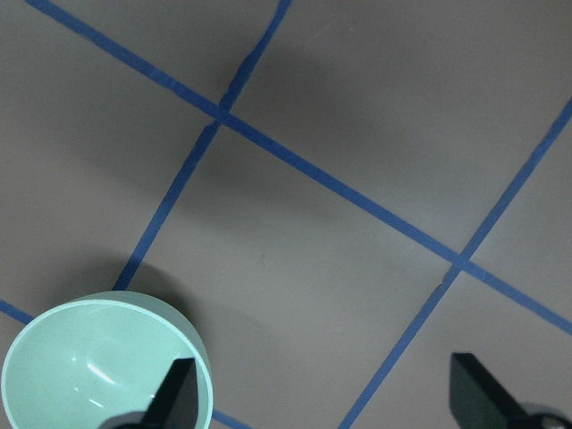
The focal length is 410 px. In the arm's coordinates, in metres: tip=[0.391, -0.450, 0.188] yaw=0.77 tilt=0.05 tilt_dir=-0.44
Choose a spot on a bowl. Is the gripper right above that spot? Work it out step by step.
Bowl: pixel (88, 364)
Spot straight below the gripper: (300, 248)
Offset right in the picture ≈ -0.178 m
Offset up in the picture ≈ -0.090 m
Picture right, in the arm's axes = (cos(yaw), sin(yaw)) = (cos(0.77), sin(0.77)) = (0.718, 0.696)
Picture up, in the arm's axes = (-sin(yaw), cos(yaw)) = (-0.696, 0.718)
Move = offset right × picture right + offset up × picture up = -0.178 × (0.718, 0.696) + (-0.090) × (-0.696, 0.718) = (-0.065, -0.189) m
Goal = tip + move = (0.391, -0.450) + (-0.065, -0.189) = (0.326, -0.639) m
Length of the move = √((-0.065)² + (-0.189)²) = 0.200 m
Lined up (within 0.02 m)? 0.200 ≥ 0.02, so no
